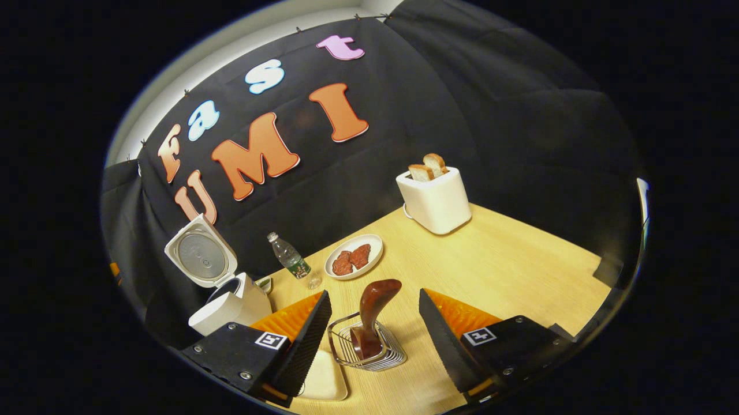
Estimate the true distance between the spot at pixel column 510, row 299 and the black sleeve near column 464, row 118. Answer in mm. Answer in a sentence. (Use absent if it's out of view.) absent
camera to the spot at pixel column 217, row 241 distance pls
Answer in mm. Tell me briefly. About 413 millimetres.
How far off is the spot at pixel column 258, row 163 from whoever took this picture? Answer in mm. Tell me briefly. Depth: 639 millimetres.
Locate a white toaster with one point. (Use absent if it's out of view.) column 434, row 196
depth from camera for the wooden table near column 491, row 259
Answer in mm. Answer in a sentence. (Use absent if it's out of view.) Its depth is about 301 millimetres.
cooker visible? Return a boolean. true
